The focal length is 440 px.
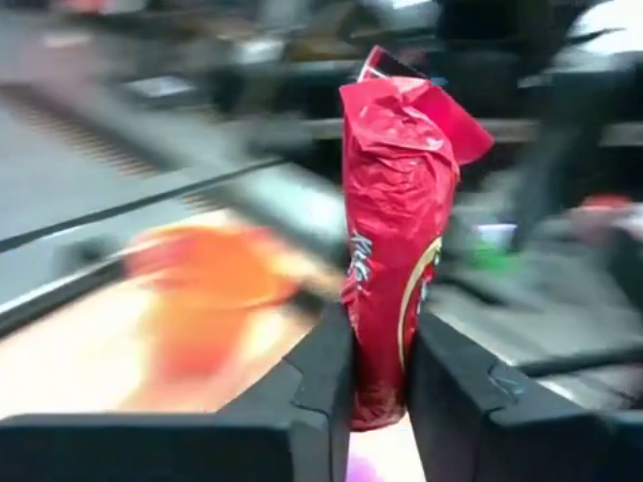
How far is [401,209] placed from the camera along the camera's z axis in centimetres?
8.2

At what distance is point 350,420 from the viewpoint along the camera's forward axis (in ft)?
0.283

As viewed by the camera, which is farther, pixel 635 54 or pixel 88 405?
pixel 88 405

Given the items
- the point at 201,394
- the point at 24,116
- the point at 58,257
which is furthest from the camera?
the point at 24,116

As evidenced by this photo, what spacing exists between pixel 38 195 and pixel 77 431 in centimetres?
267.2

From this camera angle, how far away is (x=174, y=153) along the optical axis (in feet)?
11.431

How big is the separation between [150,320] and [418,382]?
47.0cm

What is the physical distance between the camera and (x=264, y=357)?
59.6 centimetres

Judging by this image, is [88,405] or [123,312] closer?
[88,405]

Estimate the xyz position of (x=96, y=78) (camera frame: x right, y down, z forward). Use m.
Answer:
(-2.170, -1.566, 4.295)

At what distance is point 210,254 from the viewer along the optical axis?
582 mm

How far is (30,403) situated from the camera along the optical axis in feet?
1.381

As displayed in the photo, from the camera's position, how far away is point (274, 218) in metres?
3.100

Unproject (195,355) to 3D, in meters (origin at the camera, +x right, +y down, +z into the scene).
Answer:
(-0.143, 0.131, 0.501)

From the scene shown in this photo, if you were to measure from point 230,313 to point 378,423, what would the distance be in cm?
38.0

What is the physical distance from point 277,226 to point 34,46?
345.0 cm

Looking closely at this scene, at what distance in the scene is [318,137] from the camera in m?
0.230

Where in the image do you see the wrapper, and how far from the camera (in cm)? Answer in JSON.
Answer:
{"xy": [395, 159], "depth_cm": 8.4}
